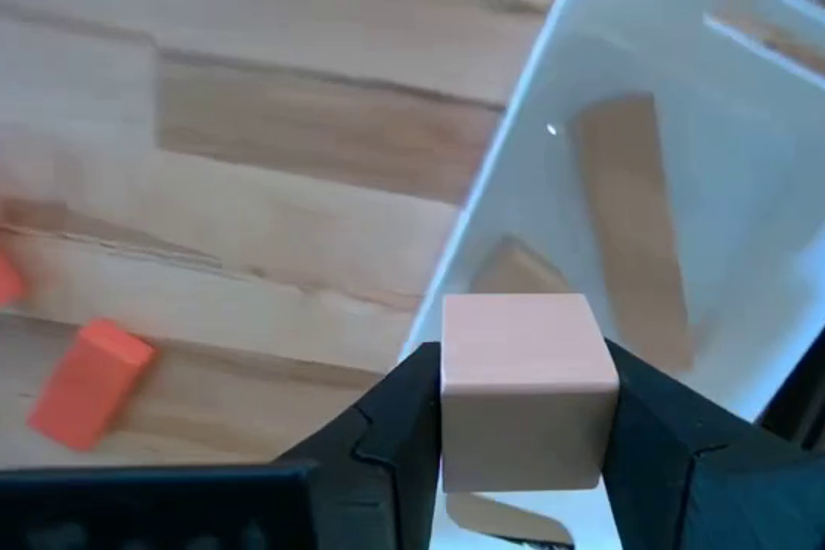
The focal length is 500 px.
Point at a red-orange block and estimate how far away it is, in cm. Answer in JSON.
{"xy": [107, 359], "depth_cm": 21.9}
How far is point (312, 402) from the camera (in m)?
0.247
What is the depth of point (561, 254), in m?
0.222
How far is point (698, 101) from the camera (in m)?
0.201
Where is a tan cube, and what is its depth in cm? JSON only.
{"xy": [527, 367], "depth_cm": 8.5}
